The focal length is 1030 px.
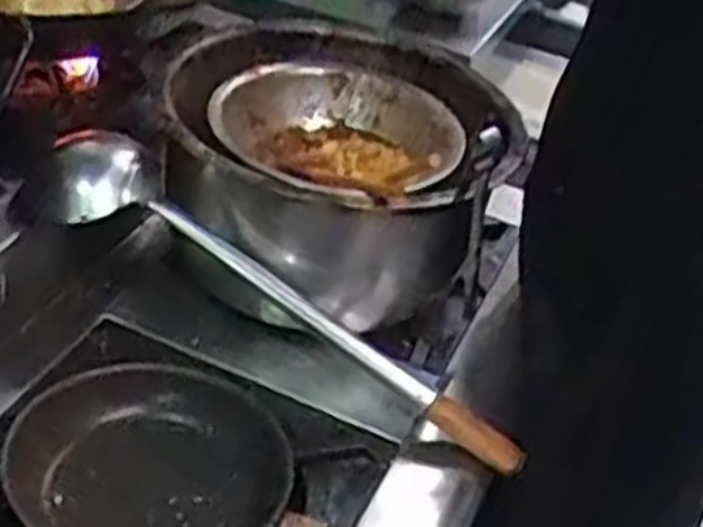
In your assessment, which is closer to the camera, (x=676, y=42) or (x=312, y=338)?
(x=676, y=42)

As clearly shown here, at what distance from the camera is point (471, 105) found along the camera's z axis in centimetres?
100.9

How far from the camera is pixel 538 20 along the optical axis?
209.9cm

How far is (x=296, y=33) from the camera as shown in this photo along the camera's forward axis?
1.111 meters

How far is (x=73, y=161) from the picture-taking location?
34.90 inches

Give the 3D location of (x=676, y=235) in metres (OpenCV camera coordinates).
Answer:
(0.281, -0.023, 0.924)

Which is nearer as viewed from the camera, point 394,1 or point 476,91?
point 476,91

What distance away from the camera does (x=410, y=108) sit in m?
1.031

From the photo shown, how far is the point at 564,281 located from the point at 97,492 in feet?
1.640

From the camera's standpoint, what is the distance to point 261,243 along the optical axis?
91.6 cm

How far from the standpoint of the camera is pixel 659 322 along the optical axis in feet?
3.344

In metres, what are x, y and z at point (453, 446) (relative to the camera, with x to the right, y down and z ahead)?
(0.089, 0.161, 0.901)

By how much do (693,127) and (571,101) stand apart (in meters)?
0.201

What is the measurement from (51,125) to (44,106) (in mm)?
20

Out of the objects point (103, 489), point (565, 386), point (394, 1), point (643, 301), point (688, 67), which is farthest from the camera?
point (394, 1)

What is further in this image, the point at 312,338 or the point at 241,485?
the point at 312,338

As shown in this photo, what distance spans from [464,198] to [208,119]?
235 millimetres

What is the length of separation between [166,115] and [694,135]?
1.551 ft

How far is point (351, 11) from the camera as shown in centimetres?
153.1

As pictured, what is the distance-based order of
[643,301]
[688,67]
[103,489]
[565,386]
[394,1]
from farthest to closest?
[394,1] → [565,386] → [643,301] → [688,67] → [103,489]

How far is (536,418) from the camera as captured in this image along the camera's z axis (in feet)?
3.775

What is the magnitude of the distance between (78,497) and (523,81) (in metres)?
1.416

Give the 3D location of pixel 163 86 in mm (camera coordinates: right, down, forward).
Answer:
(-172, -161, 939)
